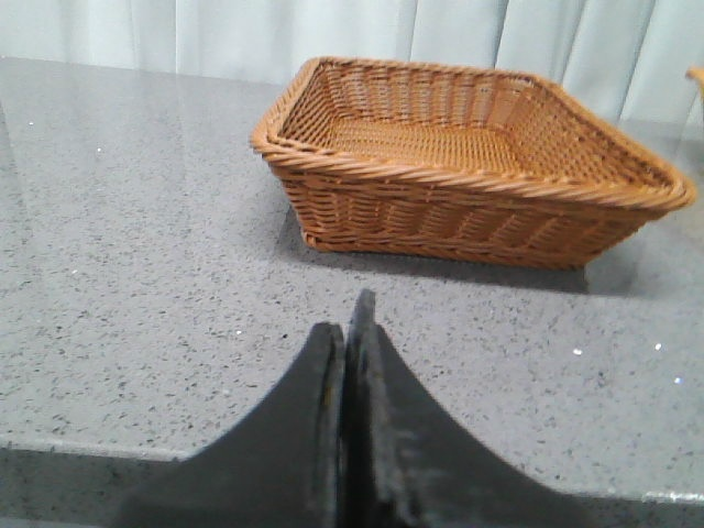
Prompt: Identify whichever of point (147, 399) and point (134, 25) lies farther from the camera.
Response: Point (134, 25)

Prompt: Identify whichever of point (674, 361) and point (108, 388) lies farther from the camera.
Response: Point (674, 361)

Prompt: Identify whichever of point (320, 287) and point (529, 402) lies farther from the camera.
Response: Point (320, 287)

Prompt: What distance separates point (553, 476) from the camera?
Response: Roughly 19.0 cm

